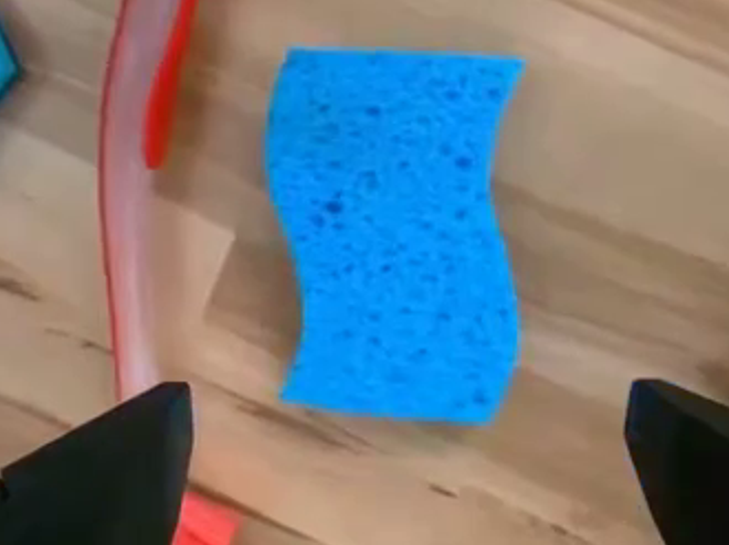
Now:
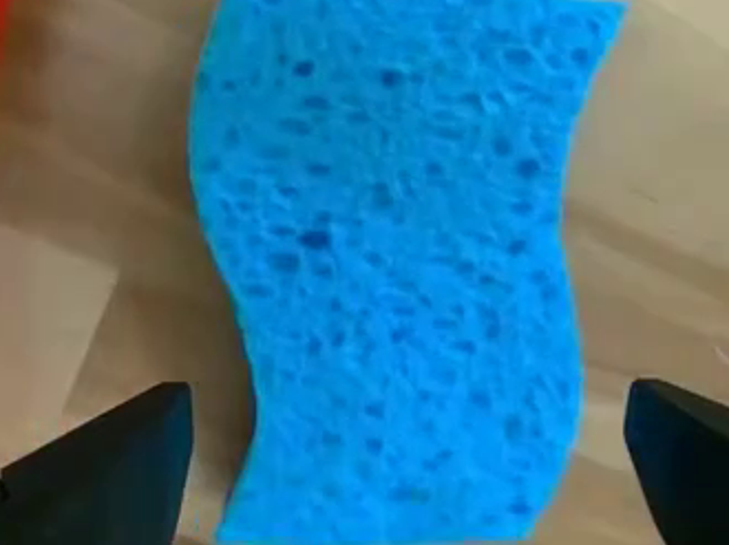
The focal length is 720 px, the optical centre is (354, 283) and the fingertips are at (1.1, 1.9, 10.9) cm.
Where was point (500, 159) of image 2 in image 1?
[444, 158]
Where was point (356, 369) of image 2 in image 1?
[361, 289]
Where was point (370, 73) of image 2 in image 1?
[361, 109]
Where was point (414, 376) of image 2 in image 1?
[398, 296]
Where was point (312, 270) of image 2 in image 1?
[332, 225]
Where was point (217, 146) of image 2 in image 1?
[278, 153]
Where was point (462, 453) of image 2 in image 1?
[434, 352]
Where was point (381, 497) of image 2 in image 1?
[381, 378]
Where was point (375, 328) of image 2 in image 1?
[372, 263]
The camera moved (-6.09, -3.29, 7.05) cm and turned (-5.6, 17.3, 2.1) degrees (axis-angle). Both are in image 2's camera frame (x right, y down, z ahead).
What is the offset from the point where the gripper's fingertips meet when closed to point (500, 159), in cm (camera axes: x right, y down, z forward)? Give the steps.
Match in image 1: (444, 158)
Lens distortion: small
With the camera's turn undone = (444, 158) rotated by (5.6, -17.3, -2.1) degrees = (218, 83)
Disparity in x = 218 - 500 = -282 px
Pixels from centre = 218 - 354 = -136 px
Depth = (focal length × move right - pixels from centre × move ahead) / disparity = (720 × (-6.09) - (-136) × 7.05) / (-282) = (-4384.8 - (-958.8)) / (-282) = -3426 / (-282) = 12.1 cm
Right of the camera = (x - centre x) × depth / focal length = (500 - 354) × 12.1 / 720 = 2.5 cm
Down from the camera = (y - centre y) × depth / focal length = (159 - 283) × 12.1 / 720 = -2.1 cm
From the fingertips = (right, down, depth) - fingertips = (2.5, -2.1, 12.1) - (1.1, 1.9, 10.9) = (1.4, -4.0, 1.2) cm
Between the fingers? no
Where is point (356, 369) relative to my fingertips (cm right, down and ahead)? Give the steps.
Match in image 1: (361, 289)
Lens distortion: small
With the camera's turn undone = (361, 289) rotated by (5.6, -17.3, -2.1) degrees = (136, 220)
Disparity in x = 136 - 356 = -220 px
Pixels from centre = 136 - 354 = -218 px
Depth = (focal length × move right - pixels from centre × move ahead) / disparity = (720 × (-6.09) - (-218) × 7.05) / (-220) = (-4384.8 - (-1536.9)) / (-220) = -2847.9 / (-220) = 12.9 cm
Right of the camera = (x - centre x) × depth / focal length = (356 - 354) × 12.9 / 720 = 0.0 cm
Down from the camera = (y - centre y) × depth / focal length = (369 - 283) × 12.9 / 720 = 1.5 cm
From the fingertips = (right, down, depth) - fingertips = (0.0, 1.5, 12.9) - (1.1, 1.9, 10.9) = (-1.1, -0.4, 2.0) cm
Between the fingers? no
